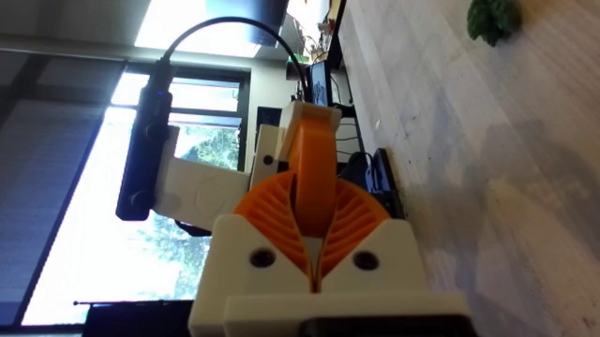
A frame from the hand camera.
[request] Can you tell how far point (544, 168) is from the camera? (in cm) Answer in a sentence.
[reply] The distance from the camera to point (544, 168) comes out to 23.3 centimeters.
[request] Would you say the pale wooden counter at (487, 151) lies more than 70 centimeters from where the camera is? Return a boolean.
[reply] false
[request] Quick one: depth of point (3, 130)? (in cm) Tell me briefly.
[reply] Point (3, 130) has a depth from the camera of 199.9 centimeters.
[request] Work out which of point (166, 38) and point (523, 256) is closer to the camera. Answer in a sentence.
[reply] In the comparison between point (166, 38) and point (523, 256), the closer to the camera is point (523, 256).
